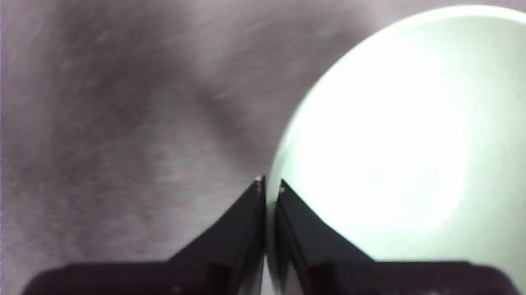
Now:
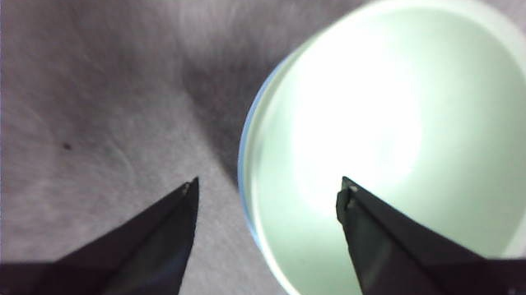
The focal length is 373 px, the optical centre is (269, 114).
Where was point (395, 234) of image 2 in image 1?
on the gripper
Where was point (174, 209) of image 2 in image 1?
on the gripper
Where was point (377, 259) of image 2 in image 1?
on the gripper
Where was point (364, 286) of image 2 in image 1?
on the gripper
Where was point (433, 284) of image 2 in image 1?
on the gripper
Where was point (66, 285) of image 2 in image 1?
on the gripper
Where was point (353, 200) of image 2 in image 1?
on the gripper
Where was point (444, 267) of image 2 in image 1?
on the gripper
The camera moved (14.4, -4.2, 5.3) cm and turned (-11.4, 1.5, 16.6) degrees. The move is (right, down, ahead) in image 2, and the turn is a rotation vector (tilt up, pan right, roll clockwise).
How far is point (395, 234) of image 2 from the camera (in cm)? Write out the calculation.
Match in image 1: it moves with the camera, so can't triangulate
Depth by eye ≈ 9.0 cm
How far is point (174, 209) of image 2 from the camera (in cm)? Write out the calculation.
Match in image 1: it moves with the camera, so can't triangulate
Depth by eye ≈ 10.4 cm
